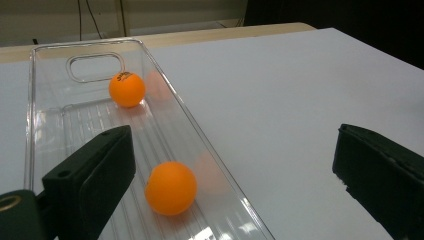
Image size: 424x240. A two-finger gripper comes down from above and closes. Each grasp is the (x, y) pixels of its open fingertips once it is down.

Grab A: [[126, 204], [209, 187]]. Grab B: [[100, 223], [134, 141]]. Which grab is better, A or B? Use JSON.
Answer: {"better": "A", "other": "misses"}

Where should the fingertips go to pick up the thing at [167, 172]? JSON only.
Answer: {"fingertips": [[131, 199], [207, 197]]}

